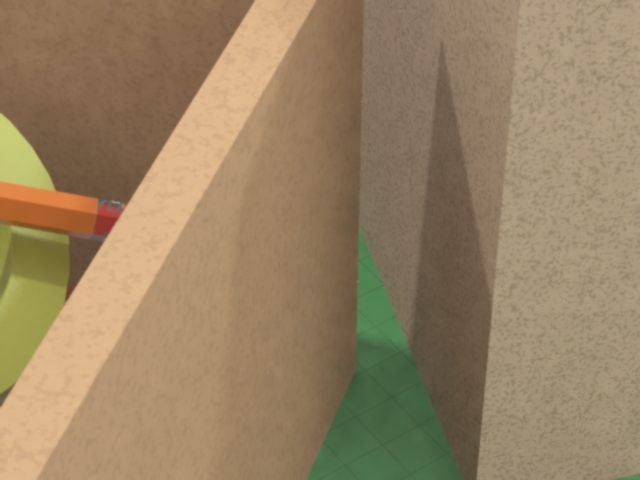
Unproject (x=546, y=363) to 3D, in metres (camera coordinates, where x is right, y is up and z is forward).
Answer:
(0.063, -0.034, 0.523)

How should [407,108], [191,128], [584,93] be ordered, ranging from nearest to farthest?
[191,128], [584,93], [407,108]

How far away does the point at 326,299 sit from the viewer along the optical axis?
539 mm

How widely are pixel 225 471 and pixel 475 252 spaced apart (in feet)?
0.303

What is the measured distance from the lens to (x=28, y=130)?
0.557 meters

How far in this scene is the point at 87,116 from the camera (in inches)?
21.46

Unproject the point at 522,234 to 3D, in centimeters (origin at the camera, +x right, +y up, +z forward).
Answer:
(5.2, 0.1, 48.6)

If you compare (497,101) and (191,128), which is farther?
(497,101)

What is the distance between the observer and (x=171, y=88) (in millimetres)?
527

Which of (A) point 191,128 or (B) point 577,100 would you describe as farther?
(B) point 577,100

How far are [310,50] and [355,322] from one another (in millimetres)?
142

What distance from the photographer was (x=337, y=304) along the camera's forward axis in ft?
1.817

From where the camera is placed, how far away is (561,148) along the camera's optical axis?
46.9 centimetres

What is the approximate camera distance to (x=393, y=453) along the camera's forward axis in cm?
57.4

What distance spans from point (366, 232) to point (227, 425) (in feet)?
0.605

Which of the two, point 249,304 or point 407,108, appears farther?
point 407,108

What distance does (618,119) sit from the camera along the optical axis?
18.40 inches

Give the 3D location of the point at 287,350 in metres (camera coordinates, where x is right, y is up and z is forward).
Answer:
(-0.009, -0.030, 0.508)

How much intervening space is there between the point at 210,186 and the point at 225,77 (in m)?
0.037

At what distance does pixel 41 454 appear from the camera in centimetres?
35.2

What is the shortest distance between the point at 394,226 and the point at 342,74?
0.109 m

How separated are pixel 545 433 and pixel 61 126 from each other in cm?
16.7

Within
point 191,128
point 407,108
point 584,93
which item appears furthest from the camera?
point 407,108
